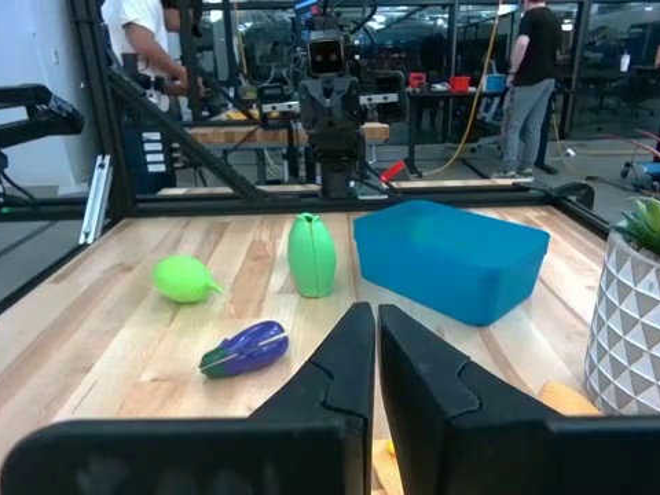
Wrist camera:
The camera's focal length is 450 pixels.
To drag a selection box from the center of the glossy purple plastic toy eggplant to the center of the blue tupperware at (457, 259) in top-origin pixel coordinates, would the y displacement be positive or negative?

Negative.

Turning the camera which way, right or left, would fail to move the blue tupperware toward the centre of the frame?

Left.

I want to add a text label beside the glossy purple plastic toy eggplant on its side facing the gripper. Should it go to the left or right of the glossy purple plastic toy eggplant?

Right.

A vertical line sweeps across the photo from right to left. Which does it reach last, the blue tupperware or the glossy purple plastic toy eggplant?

The glossy purple plastic toy eggplant.

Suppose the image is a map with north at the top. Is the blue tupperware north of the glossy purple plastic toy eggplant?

Yes.

